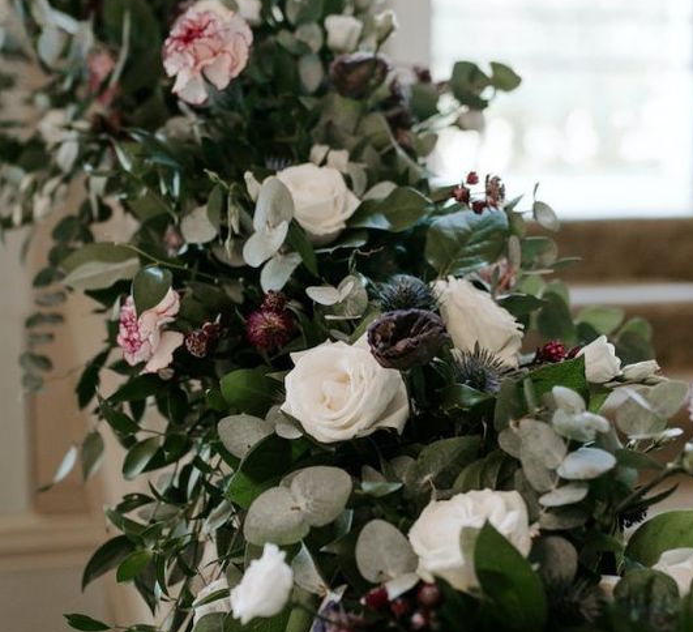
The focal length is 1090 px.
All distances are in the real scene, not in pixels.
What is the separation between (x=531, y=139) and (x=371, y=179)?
3171mm

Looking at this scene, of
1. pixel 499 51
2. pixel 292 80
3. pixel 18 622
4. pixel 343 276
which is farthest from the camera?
pixel 499 51

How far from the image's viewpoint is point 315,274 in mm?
835

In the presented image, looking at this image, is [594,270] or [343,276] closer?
[343,276]

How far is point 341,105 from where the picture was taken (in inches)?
40.5

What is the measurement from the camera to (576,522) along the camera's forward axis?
610 mm

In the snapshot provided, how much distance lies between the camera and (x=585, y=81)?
13.3 feet

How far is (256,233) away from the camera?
817 mm

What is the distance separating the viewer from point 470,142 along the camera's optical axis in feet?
13.4

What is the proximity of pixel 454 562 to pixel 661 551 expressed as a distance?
188mm

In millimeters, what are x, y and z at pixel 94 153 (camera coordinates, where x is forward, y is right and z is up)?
(1265, -291, 188)

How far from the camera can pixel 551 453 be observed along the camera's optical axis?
24.1 inches

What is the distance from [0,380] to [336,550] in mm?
1620

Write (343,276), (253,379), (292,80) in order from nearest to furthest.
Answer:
(253,379), (343,276), (292,80)

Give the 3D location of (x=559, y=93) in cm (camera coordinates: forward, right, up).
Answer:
(403, 79, 82)

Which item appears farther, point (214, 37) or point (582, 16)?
point (582, 16)

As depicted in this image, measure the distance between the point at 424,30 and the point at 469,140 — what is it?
6.34 feet

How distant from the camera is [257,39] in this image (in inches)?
47.1

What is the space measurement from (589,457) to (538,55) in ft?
11.6

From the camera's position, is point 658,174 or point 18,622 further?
point 658,174

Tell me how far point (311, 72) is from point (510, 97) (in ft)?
9.92

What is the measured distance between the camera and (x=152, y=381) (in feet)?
3.08

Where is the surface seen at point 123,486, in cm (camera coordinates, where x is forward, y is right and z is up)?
(156, -32, -25)
